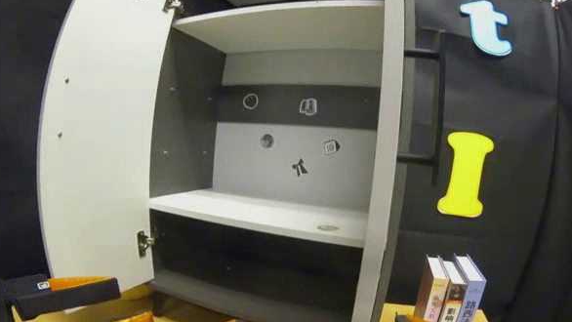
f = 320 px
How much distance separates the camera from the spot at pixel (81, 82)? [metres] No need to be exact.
Roughly 0.43 m from the viewpoint.
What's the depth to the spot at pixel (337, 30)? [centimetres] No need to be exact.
The spot at pixel (337, 30) sits about 61 cm away.
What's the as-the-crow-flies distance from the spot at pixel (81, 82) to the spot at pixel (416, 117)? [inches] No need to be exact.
roughly 37 in
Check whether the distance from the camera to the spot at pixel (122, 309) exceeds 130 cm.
Nope.
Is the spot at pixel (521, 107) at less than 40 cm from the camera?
Nope.
